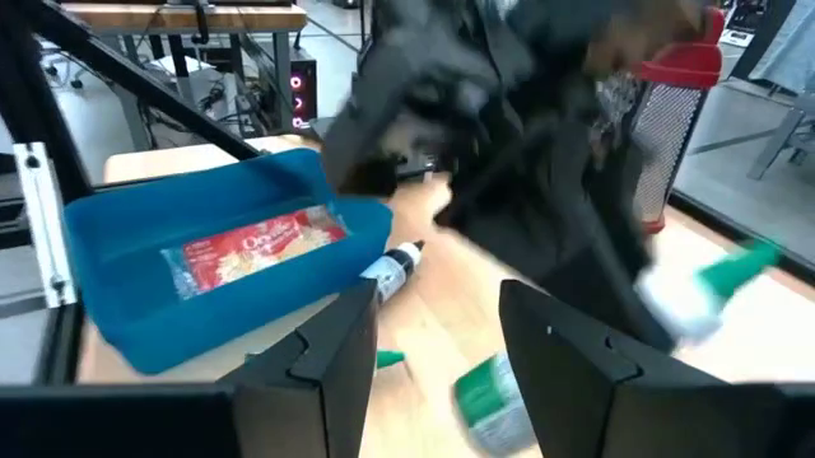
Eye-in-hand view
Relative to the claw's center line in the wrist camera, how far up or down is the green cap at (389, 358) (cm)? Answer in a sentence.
Shift 16.7 cm down to line up.
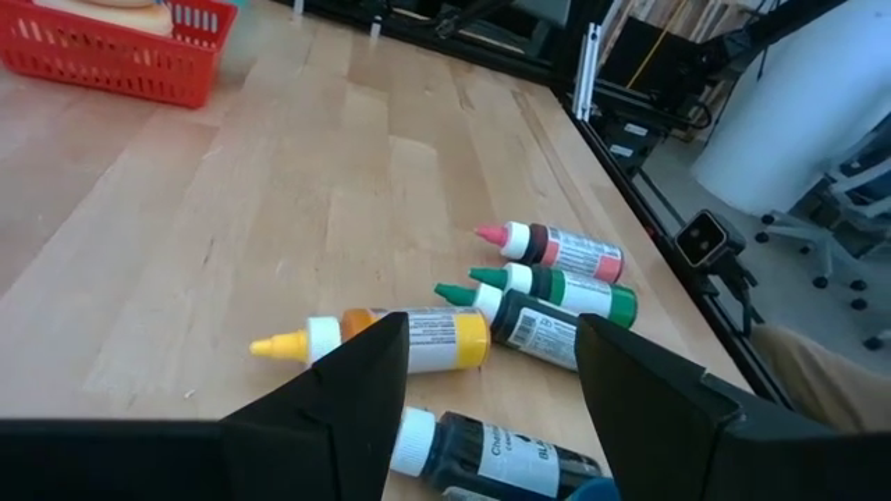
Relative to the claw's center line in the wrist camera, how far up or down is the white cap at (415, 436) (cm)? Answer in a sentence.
Shift 9.0 cm down to line up.
